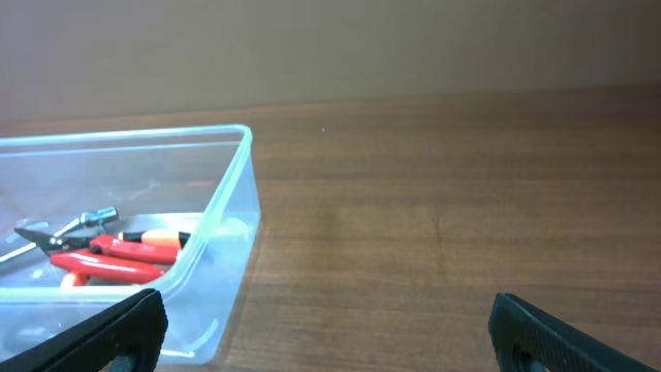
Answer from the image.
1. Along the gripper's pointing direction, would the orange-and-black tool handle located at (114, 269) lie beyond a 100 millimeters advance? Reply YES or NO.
YES
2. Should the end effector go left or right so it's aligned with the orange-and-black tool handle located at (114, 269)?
left
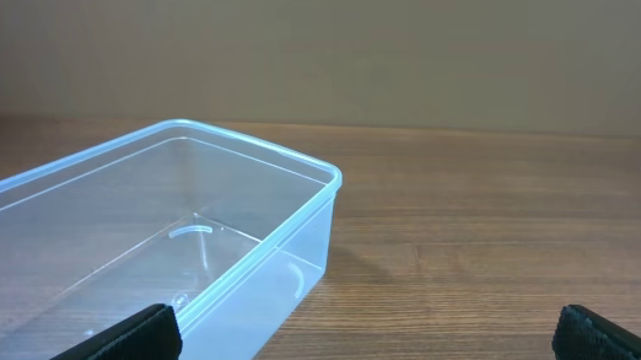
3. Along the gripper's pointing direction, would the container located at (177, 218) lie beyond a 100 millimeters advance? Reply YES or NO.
YES
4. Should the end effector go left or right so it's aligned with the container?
left
